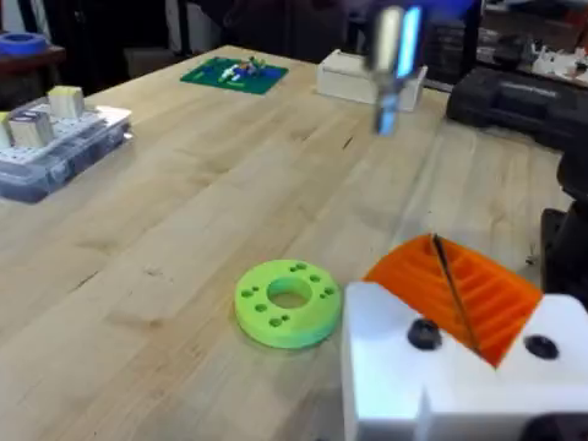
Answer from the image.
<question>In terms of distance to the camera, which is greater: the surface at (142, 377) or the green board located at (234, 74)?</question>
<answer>the green board located at (234, 74)</answer>
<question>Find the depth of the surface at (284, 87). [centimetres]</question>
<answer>84.6 centimetres</answer>
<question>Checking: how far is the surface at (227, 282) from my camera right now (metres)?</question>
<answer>0.413 metres</answer>
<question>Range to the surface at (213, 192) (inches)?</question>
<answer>21.0 inches</answer>
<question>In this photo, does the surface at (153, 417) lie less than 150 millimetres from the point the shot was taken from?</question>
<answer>no</answer>
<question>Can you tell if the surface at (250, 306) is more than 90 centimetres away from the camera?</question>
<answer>no</answer>
